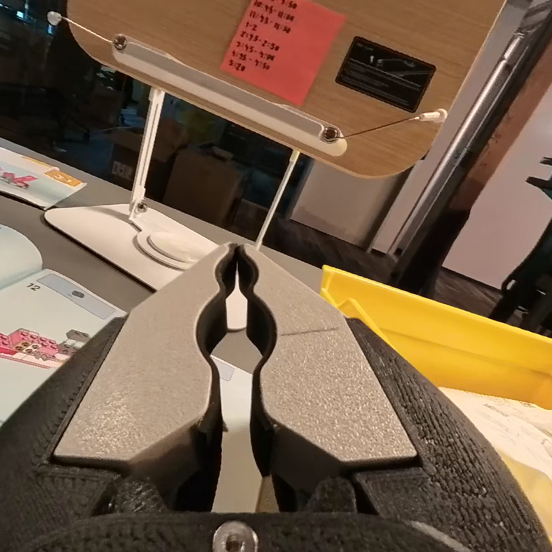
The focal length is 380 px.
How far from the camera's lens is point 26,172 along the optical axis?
1.345ft

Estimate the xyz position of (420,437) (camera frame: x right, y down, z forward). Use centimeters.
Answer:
(2.5, 2.9, 7.0)

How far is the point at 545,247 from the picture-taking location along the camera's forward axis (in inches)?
88.01

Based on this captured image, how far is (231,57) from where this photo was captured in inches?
12.72

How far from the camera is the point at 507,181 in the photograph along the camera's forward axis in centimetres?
454.3

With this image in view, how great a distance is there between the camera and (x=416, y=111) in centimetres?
32.4

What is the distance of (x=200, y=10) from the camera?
0.322m

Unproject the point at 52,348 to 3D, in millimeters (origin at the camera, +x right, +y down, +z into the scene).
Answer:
(-130, 41, 206)

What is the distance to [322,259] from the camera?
3253 mm

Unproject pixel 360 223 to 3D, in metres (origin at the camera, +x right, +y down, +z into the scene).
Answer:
(0.862, -0.564, 4.219)

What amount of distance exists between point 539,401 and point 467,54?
27.0 cm

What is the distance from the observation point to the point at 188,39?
1.058ft

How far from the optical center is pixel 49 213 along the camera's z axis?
1.125 ft
